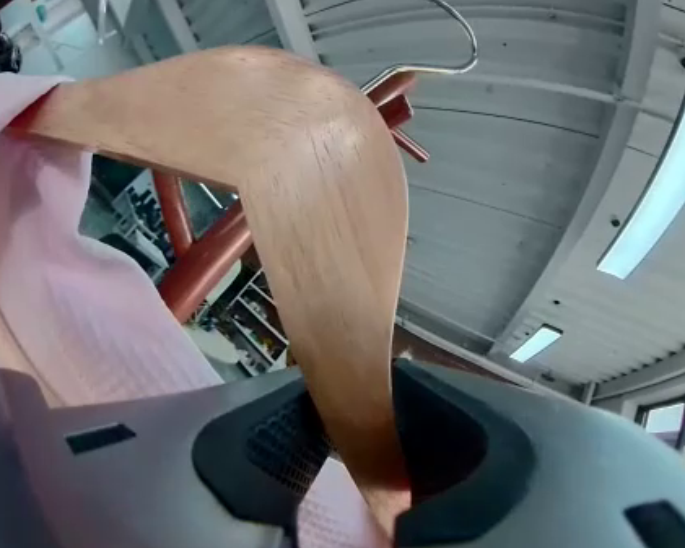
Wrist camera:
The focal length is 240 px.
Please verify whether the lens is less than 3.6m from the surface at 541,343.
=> yes
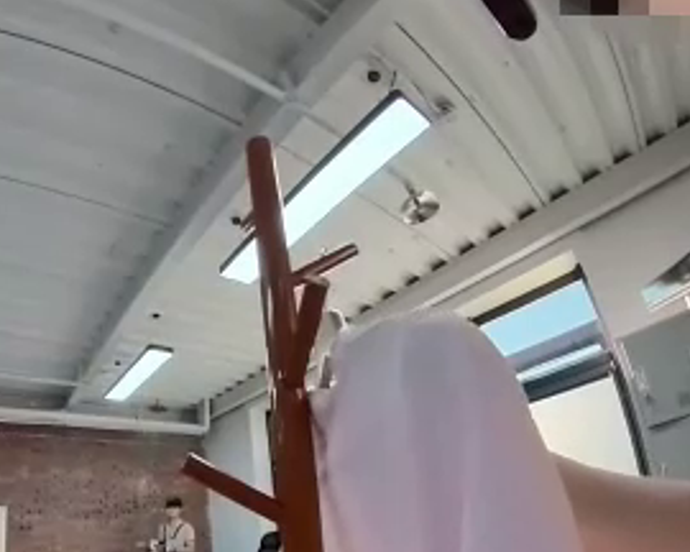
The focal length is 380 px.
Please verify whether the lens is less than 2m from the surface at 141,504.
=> no
